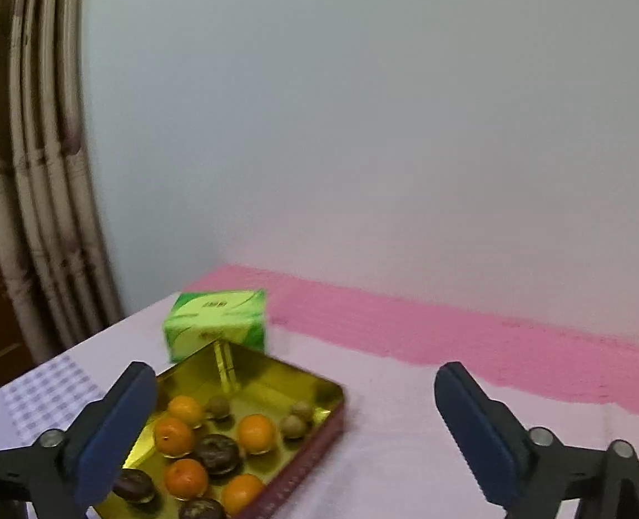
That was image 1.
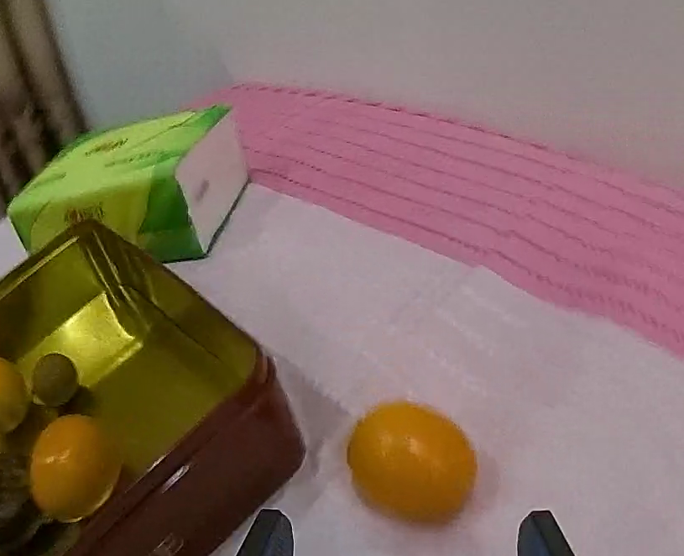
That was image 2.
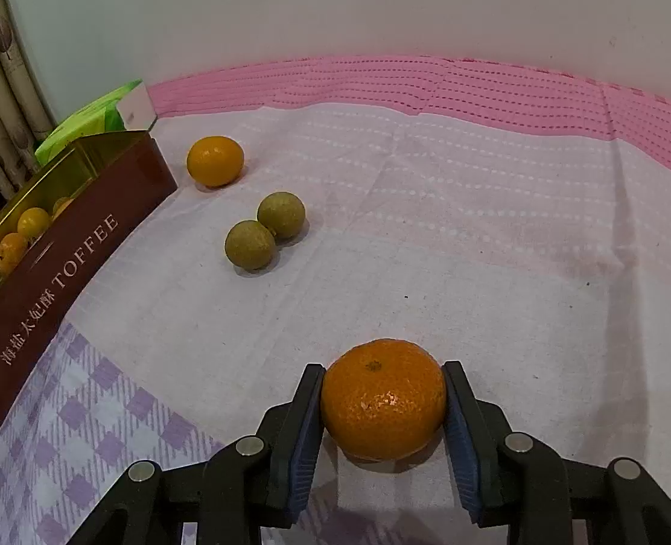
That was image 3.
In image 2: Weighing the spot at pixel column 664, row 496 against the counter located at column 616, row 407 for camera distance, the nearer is the spot at pixel column 664, row 496.
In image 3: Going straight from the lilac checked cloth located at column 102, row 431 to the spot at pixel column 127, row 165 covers 0.165 meters.
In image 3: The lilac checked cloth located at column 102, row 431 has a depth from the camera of 0.131 meters.
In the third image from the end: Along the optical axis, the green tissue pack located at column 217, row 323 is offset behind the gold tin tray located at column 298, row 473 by 0.166 meters.
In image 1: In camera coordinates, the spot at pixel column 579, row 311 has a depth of 0.400 meters.
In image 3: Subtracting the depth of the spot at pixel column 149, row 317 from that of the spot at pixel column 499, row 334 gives -0.043 meters.
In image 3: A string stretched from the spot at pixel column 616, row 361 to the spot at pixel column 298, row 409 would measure 0.113 meters.
